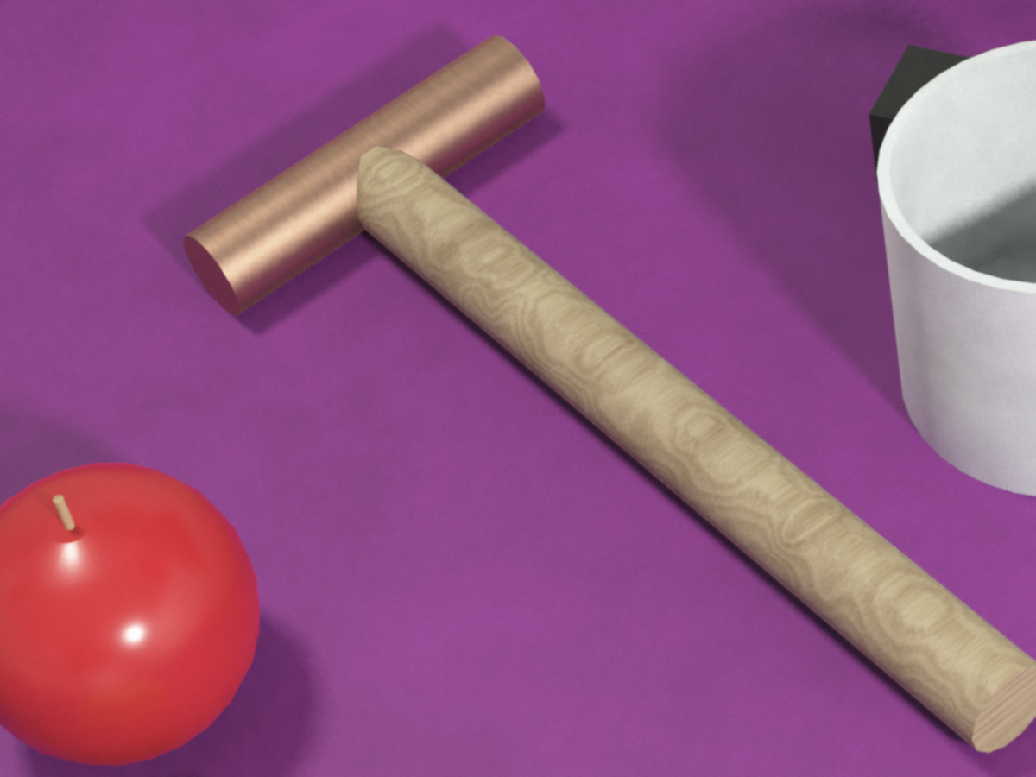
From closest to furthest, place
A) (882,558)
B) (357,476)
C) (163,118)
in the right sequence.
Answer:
(882,558) → (357,476) → (163,118)

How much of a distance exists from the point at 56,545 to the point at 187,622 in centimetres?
3.6

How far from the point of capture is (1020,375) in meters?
0.763

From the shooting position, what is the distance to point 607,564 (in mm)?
805

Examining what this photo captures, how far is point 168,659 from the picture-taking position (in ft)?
2.444

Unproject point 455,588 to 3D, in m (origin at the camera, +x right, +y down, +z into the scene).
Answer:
(-0.016, 0.052, 0.808)

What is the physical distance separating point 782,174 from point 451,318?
103 millimetres

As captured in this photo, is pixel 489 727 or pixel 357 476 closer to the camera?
pixel 489 727

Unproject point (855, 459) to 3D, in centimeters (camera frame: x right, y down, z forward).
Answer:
(8.8, 1.9, 81.4)

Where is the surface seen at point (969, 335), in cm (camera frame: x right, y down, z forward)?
(11.0, -1.3, 76.1)

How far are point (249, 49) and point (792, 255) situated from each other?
197mm

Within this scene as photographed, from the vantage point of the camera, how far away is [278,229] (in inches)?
34.38

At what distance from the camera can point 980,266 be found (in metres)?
0.846

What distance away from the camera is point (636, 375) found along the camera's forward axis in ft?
2.664

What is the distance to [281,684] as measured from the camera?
0.797m

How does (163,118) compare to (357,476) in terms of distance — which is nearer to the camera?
(357,476)

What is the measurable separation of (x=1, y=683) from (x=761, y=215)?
260 mm

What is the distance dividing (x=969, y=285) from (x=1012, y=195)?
0.092 m

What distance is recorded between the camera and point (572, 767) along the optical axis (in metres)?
0.765

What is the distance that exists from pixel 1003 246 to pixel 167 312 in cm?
23.6

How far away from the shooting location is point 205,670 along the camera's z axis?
753mm

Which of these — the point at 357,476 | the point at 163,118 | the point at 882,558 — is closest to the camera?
the point at 882,558
